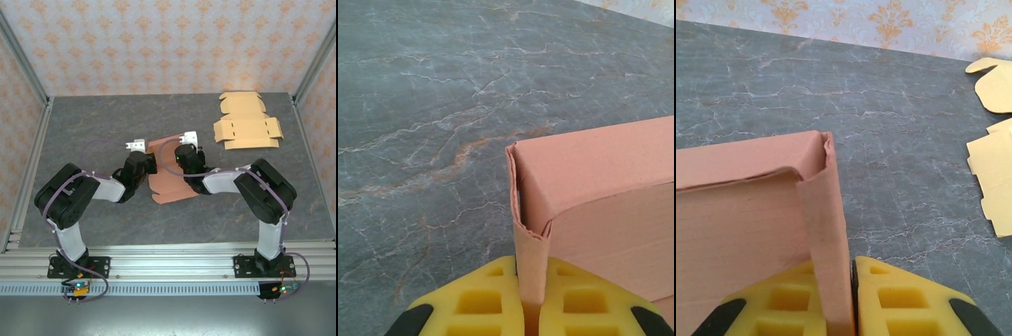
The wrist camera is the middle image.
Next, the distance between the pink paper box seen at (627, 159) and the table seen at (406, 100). roughly 16.8 centimeters
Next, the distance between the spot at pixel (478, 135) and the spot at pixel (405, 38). roughly 11.2 centimeters
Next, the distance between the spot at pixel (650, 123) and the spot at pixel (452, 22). roughly 24.2 centimeters
